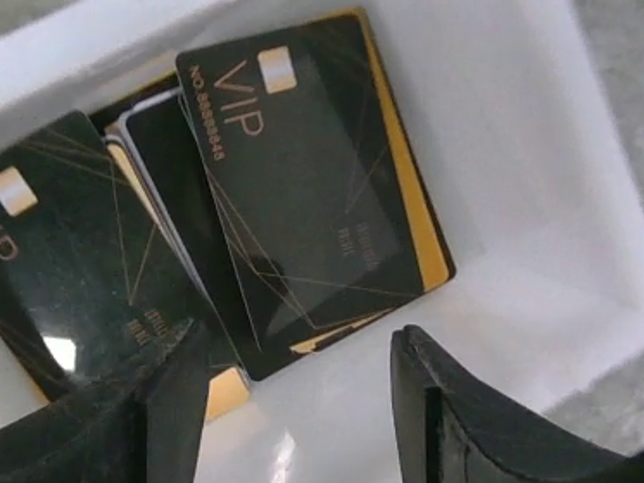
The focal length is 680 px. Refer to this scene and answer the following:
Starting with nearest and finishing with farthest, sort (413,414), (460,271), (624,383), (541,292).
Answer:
(413,414) → (541,292) → (460,271) → (624,383)

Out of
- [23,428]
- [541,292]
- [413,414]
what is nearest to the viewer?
[23,428]

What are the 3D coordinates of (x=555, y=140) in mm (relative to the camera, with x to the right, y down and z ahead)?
(52, -23, 153)

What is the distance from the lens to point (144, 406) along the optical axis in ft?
0.326

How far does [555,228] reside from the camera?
0.557ft

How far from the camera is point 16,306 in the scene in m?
0.188

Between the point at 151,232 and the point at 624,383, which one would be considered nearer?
the point at 151,232

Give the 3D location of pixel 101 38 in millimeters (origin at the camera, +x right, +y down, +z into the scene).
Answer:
(-39, -36, 120)

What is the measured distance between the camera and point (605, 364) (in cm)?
15.7

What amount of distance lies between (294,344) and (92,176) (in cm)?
7.4

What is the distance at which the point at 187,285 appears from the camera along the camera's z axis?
195 millimetres

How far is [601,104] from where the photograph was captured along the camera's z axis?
14.5cm

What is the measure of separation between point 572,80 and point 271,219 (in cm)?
8.7

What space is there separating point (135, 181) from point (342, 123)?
60mm

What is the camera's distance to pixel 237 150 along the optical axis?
0.185m

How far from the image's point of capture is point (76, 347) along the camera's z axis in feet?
0.633

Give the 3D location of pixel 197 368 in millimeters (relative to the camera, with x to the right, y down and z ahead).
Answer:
(-26, 26, 141)

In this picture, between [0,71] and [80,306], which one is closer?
[0,71]

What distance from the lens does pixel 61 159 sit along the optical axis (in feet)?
0.601

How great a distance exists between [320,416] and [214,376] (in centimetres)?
3.9

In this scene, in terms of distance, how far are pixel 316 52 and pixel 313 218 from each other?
0.046 metres

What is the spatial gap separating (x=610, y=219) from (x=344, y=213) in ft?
0.240

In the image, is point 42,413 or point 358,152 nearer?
point 42,413
